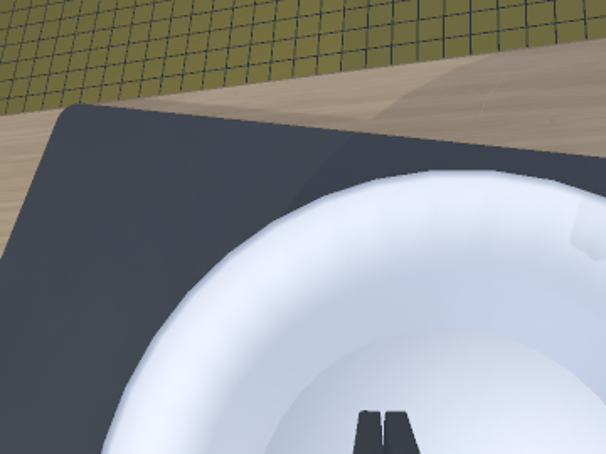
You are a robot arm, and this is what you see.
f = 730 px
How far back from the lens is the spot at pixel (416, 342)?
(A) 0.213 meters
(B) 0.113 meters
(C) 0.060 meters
(A) 0.213 meters
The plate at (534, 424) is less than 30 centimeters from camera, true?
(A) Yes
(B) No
(A) Yes
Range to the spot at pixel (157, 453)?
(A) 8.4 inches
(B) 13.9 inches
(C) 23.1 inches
(A) 8.4 inches
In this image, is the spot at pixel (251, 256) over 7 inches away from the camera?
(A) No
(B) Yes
(B) Yes
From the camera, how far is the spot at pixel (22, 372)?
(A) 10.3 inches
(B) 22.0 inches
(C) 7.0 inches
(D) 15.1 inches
(A) 10.3 inches
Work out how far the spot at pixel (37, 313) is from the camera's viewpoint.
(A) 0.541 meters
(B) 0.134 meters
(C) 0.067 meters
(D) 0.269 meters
(D) 0.269 meters
